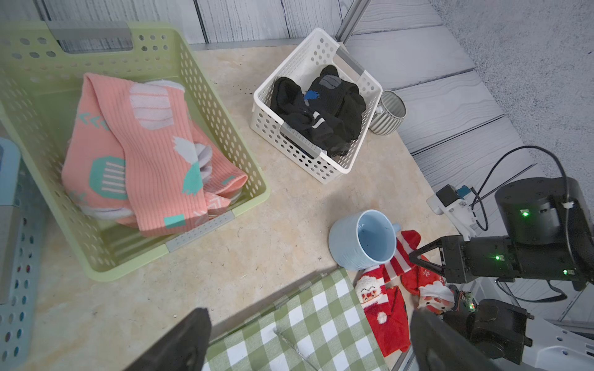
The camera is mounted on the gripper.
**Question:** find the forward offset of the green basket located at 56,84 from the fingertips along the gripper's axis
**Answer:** about 25.9 cm

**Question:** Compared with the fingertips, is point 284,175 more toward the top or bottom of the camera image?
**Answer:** top

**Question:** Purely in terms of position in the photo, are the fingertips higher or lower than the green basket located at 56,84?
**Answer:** lower

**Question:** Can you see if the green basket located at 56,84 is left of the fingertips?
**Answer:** yes

